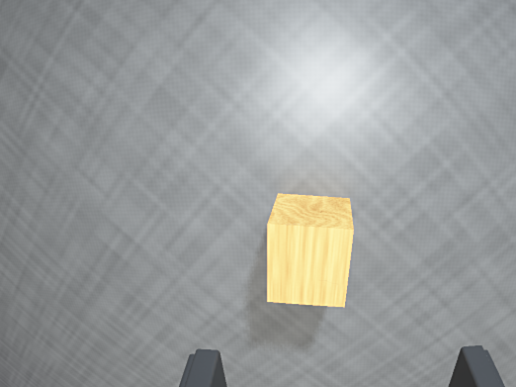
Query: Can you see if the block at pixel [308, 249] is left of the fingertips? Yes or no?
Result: yes
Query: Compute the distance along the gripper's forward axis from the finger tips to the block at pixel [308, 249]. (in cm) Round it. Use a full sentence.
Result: The remaining forward travel before the fingers are even with the block at pixel [308, 249] is 4 cm.
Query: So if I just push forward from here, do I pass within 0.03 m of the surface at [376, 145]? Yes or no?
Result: no
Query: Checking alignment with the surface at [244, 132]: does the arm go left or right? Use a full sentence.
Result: In this image, the surface at [244, 132] sits on the gripper's left.
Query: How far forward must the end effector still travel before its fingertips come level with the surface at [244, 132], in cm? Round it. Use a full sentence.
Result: The surface at [244, 132] lies ahead of the gripper tips, along the gripper axis, by 7 cm.
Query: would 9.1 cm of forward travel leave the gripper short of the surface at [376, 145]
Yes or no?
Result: no
